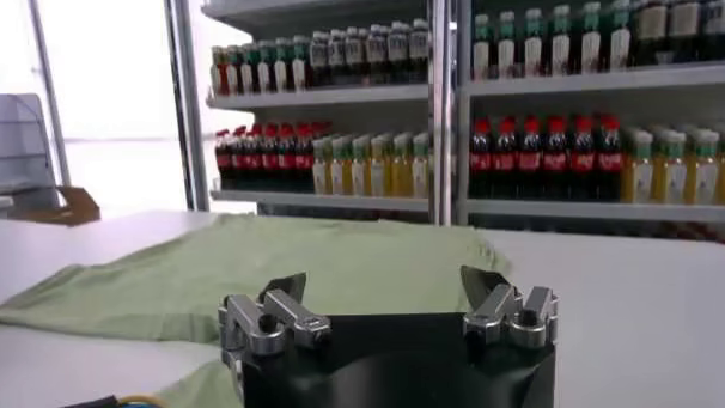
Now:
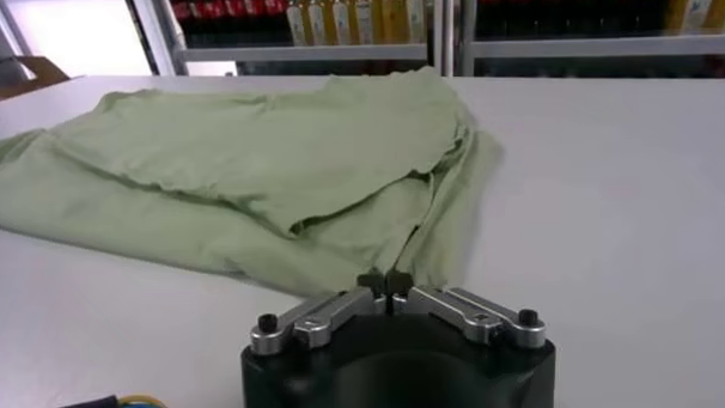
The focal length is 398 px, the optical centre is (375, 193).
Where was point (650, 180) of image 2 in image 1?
[596, 306]
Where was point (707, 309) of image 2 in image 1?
[627, 385]
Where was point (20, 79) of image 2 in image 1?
[53, 205]
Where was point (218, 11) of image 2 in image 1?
[254, 163]
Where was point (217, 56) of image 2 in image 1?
[244, 198]
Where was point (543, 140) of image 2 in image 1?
[521, 277]
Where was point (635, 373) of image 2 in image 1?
out of view
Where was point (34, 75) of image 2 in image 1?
[65, 203]
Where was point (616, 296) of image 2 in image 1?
[569, 376]
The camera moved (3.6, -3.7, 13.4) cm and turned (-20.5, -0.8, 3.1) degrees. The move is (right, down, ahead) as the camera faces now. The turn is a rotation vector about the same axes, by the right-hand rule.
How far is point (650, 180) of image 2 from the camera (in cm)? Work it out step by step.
In image 1: (596, 306)
Lens distortion: small
With the camera's turn undone = (596, 306) rotated by (20.5, 0.8, -3.1) degrees = (598, 149)
Disparity in x = 598 - 650 = -52 px
Pixels from centre = 598 - 375 = 223 px
Depth = (focal length * move right - pixels from centre * move ahead) / disparity = (398 * 3.6 - 223 * 13.4) / (-52) = (1432.8 - 2988.2) / (-52) = -1555.4 / (-52) = 29.9 cm
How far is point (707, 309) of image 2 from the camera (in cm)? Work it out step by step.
In image 1: (627, 385)
Lens distortion: small
With the camera's turn undone = (627, 385) rotated by (20.5, 0.8, -3.1) degrees = (617, 218)
Disparity in y = 218 - 309 = -91 px
Pixels from centre = 218 - 193 = 25 px
Depth = (focal length * move down - pixels from centre * move ahead) / disparity = (398 * (-3.7) - 25 * 13.4) / (-91) = (-1472.6 - 335) / (-91) = -1807.6 / (-91) = 19.9 cm
